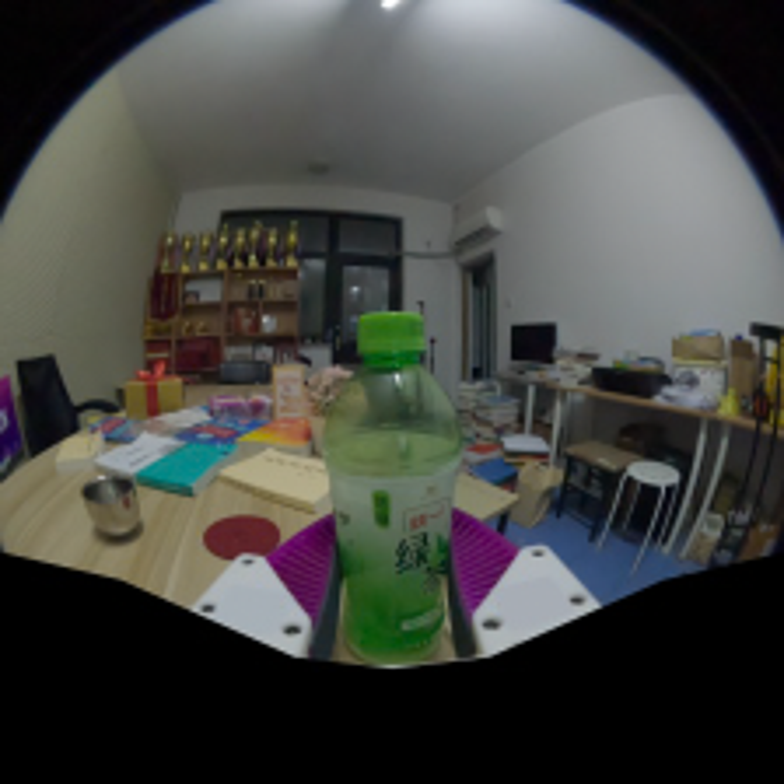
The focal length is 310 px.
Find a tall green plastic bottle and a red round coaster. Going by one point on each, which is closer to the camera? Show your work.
Tall green plastic bottle: at (393, 446), depth ≈ 9.7 cm
Red round coaster: at (229, 537), depth ≈ 26.2 cm
Compare the depths: 9.7 < 26.2
Answer: tall green plastic bottle
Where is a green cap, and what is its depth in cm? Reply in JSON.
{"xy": [379, 334], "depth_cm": 10.4}
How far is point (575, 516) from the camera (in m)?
1.48
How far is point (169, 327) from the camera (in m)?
2.64
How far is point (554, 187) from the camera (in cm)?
192.4
